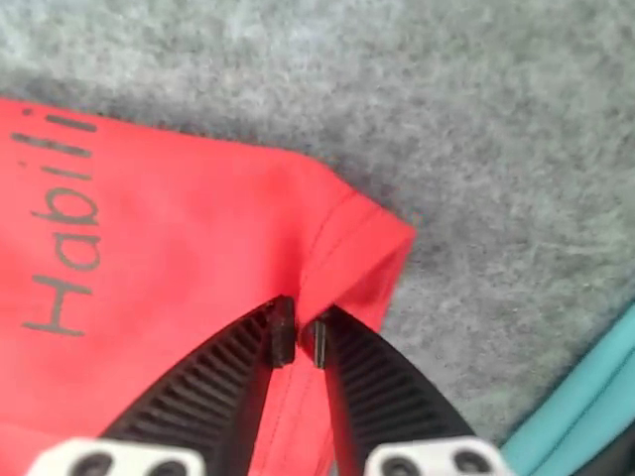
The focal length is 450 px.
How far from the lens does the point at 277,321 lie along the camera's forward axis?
119mm

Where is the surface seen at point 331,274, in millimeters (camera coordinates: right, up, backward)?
(1, -9, -118)

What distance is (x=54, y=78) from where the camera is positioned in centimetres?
10.6

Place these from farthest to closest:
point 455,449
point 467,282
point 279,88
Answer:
point 467,282, point 279,88, point 455,449

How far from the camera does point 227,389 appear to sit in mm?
94

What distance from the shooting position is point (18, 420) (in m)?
0.15

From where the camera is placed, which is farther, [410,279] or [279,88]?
[410,279]

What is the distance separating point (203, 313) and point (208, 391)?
0.04 m

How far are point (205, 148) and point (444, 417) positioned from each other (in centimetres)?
8.0

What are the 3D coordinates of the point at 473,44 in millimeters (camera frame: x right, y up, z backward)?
(33, 43, -100)

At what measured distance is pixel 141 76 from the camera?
10.5 centimetres

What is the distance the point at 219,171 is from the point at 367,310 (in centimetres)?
5.6

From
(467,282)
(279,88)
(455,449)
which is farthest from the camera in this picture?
(467,282)

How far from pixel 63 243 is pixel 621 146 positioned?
143mm

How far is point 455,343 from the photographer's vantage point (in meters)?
0.14

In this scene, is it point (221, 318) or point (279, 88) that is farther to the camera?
point (221, 318)

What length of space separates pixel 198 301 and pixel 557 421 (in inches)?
4.53

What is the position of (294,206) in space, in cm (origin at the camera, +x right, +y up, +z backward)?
(-0.8, 0.8, -11.2)

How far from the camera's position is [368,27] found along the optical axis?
100mm

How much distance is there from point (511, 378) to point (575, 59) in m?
0.10

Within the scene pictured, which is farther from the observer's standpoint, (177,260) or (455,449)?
(177,260)

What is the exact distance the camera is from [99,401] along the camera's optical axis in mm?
145

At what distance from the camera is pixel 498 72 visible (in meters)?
0.10
